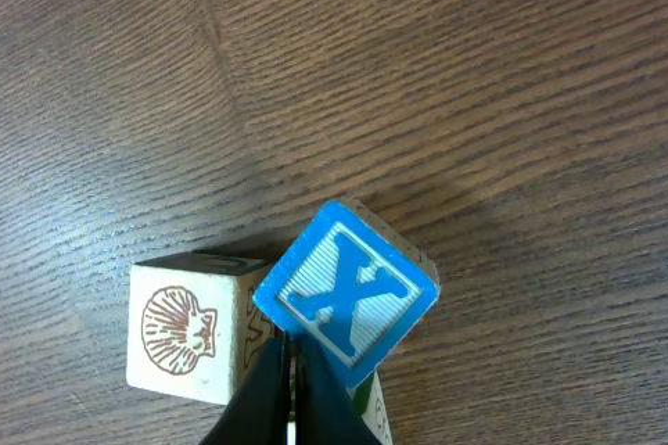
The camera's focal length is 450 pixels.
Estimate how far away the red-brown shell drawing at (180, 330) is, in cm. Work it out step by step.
True size ≈ 2.1 cm
Opposite edges: (180, 287), (180, 374)
Size in pixels = 374 - 287 = 87 px
Distance from the camera = focal length × true size / size in pixels = 450 × 2.1 / 87 = 10.9 cm
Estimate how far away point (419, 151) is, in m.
0.119
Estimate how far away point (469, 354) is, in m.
0.116
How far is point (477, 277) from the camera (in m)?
0.115
